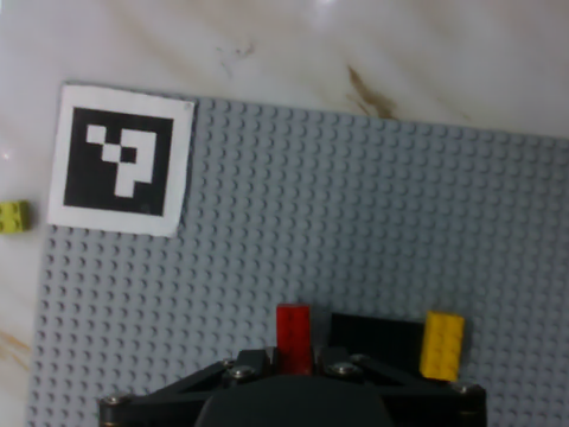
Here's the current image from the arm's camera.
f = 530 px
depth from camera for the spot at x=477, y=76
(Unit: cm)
27.3 centimetres.

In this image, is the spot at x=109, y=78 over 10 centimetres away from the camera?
Yes.

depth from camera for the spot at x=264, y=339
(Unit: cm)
27.9 centimetres.

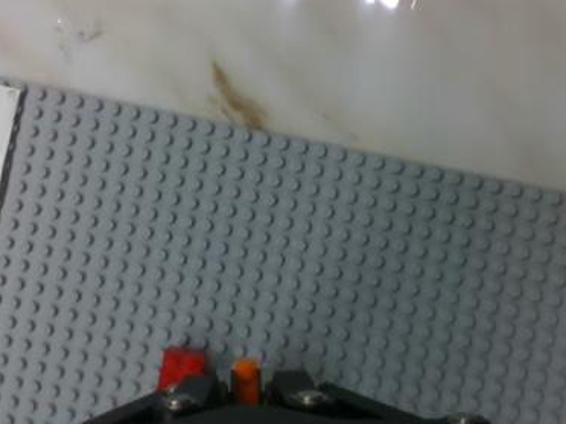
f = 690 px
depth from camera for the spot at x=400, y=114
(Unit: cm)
28.4 centimetres.

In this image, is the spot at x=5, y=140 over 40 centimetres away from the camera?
No.

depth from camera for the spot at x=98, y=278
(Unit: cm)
28.3 centimetres.

